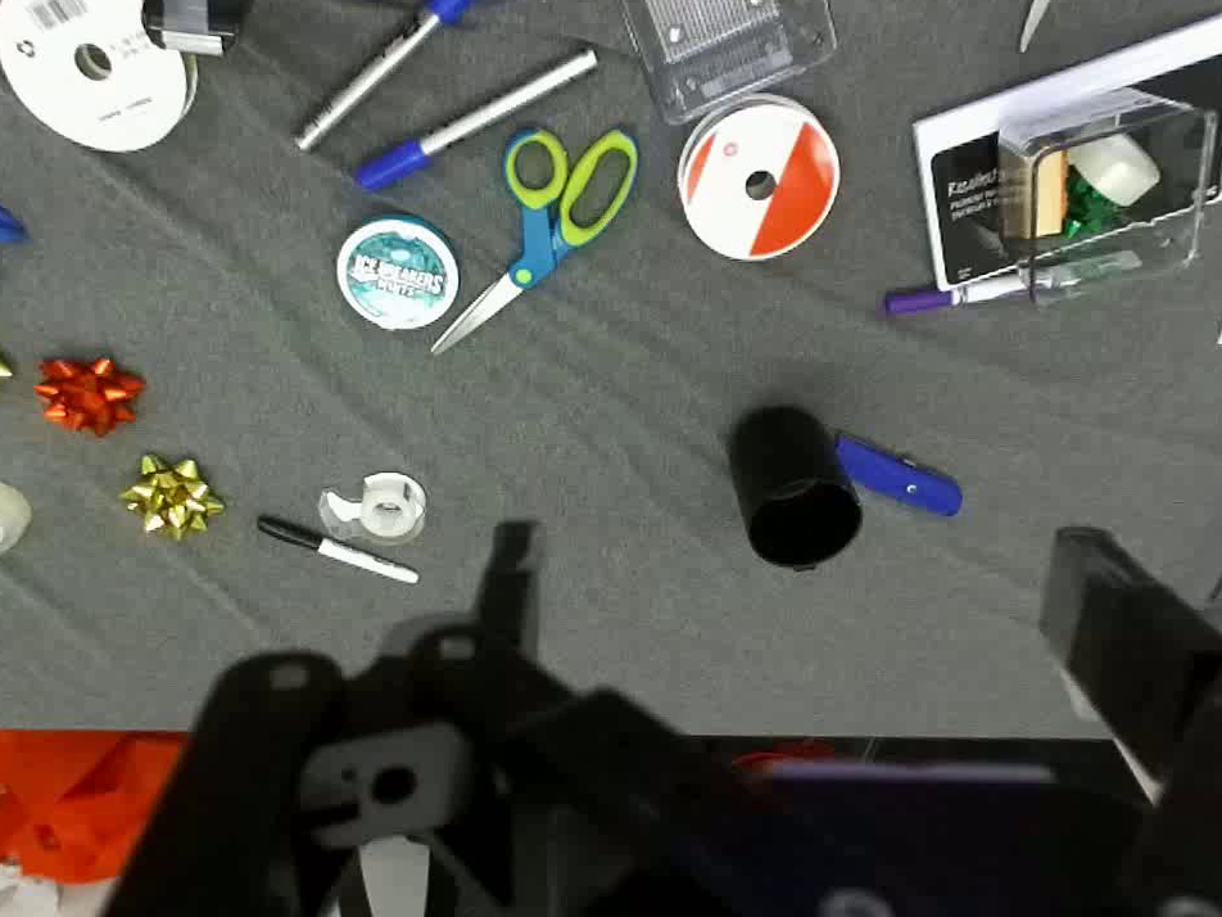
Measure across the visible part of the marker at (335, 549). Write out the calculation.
True size ≈ 13.9 cm
Edge pixels: (257, 521), (417, 579)
Size in pixels = sqrt((417 - 257)^2 + (579 - 521)^2) = 170 px
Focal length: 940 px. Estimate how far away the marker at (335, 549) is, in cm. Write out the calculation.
Depth = focal length * true size / size in pixels = 940 * 13.9 / 170 = 76.9 cm
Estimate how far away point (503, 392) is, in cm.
70.6
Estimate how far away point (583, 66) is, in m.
0.563
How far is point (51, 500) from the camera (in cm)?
73.7
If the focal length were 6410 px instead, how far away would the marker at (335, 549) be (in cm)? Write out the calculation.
Depth = focal length * true size / size in pixels = 6410 * 13.9 / 170 = 524.1 cm
